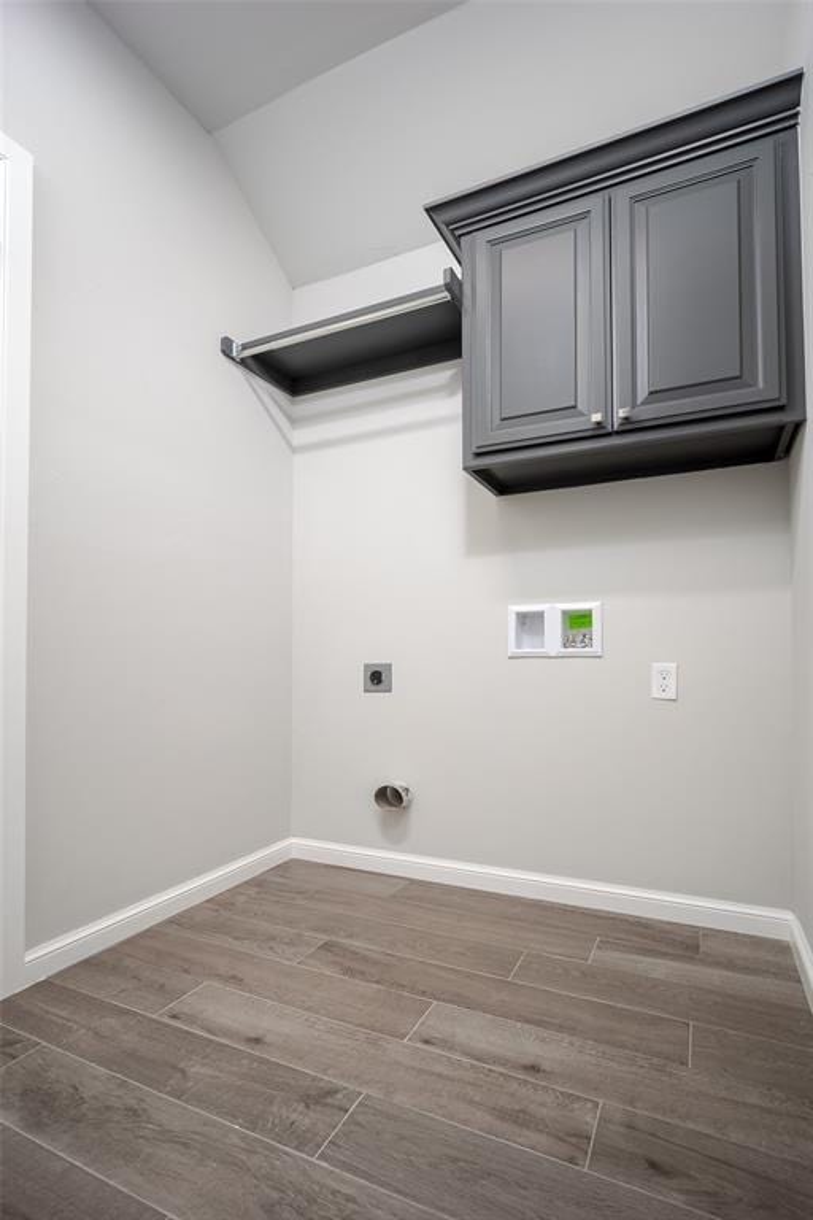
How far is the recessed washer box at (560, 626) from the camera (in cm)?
221.7
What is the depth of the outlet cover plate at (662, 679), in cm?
204.9
